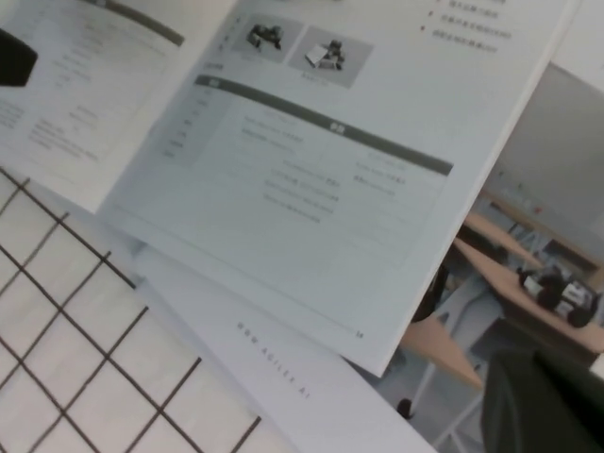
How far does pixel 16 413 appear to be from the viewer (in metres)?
0.341

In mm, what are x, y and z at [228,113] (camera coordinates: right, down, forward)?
(-45, -79, 362)

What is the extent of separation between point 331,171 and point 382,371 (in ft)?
0.378

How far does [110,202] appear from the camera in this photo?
369 millimetres

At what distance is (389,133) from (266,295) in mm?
114

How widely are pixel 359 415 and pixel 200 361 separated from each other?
9.4 cm

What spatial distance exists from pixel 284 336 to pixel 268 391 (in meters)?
0.029

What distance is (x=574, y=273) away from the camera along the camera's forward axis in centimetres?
27.5

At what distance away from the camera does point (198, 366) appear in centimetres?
31.7

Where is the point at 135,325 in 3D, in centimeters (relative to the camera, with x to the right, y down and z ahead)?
(-9.6, 5.0, 33.5)

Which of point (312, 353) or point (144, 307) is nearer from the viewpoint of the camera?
point (312, 353)

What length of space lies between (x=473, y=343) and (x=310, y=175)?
0.421 ft

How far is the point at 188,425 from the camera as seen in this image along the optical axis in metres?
0.308

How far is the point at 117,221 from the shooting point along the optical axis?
361mm

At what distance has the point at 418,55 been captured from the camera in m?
0.335

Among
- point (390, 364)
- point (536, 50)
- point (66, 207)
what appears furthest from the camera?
point (66, 207)

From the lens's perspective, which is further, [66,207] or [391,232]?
[66,207]

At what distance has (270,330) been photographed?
12.03 inches

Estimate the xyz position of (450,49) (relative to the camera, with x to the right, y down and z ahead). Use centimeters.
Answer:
(8.6, -10.9, 33.1)

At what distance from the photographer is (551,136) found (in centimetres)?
30.3

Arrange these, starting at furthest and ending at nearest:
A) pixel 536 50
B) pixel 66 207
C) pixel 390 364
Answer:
pixel 66 207, pixel 536 50, pixel 390 364

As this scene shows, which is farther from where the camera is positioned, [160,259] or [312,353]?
[160,259]

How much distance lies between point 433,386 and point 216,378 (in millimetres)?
116
